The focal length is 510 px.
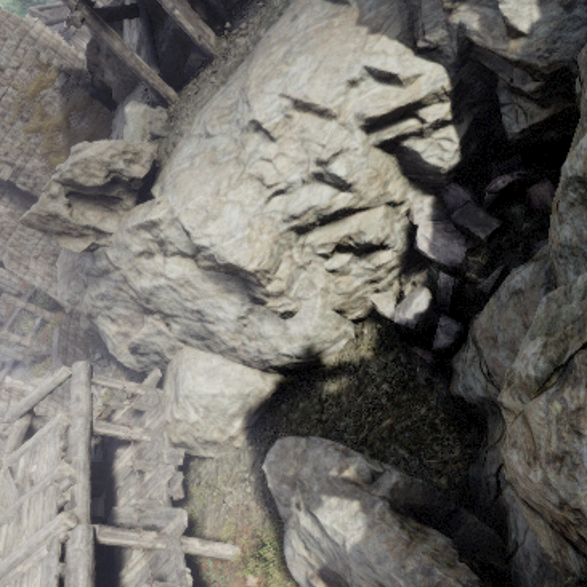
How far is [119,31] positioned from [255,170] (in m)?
15.3

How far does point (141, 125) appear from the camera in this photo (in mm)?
17633

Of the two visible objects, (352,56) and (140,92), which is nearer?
(352,56)

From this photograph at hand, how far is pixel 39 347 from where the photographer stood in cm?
3061

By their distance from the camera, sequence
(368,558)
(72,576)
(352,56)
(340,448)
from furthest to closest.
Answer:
(352,56) > (72,576) > (340,448) > (368,558)

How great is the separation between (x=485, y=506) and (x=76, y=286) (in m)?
15.6

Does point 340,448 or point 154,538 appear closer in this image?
point 340,448

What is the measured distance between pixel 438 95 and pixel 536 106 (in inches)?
87.0

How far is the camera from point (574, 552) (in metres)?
3.76

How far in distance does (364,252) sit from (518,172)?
4.11 meters

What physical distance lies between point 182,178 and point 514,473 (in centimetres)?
1174

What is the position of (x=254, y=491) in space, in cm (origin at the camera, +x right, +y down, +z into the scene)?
(-112, 581, 1450)

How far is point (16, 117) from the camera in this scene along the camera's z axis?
27.2m

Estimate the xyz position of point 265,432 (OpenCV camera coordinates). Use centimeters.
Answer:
(-81, 427, 1532)

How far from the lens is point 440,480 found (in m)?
10.2

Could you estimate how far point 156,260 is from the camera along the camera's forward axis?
15.1 meters

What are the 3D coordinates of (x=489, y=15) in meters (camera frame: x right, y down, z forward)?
(3.72, -5.09, 10.05)

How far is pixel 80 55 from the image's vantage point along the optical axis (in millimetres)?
31240

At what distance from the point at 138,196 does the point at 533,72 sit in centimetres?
1052

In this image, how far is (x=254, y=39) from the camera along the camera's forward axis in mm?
14489

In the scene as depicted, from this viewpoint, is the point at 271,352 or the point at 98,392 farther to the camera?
the point at 98,392

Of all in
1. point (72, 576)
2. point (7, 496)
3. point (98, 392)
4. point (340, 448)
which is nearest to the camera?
point (340, 448)

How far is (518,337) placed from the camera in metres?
8.20
